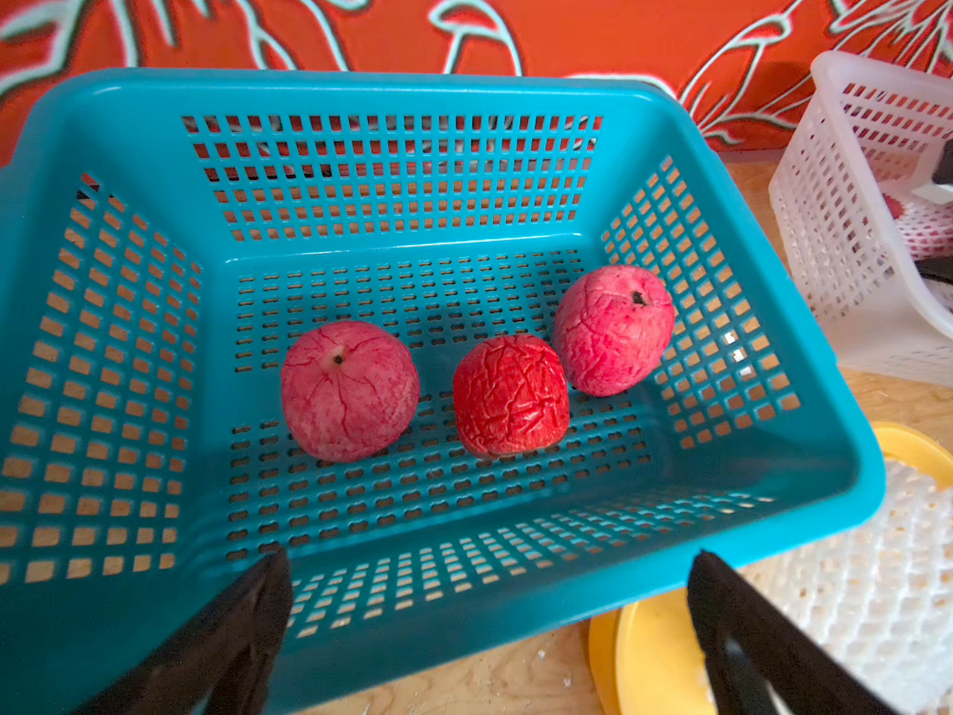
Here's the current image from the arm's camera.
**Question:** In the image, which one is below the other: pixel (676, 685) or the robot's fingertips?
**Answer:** pixel (676, 685)

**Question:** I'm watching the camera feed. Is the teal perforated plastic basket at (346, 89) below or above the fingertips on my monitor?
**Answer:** above

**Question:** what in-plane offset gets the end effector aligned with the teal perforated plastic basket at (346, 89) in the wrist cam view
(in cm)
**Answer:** left 8, up 11

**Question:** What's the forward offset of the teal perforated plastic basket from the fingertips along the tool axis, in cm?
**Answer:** 20

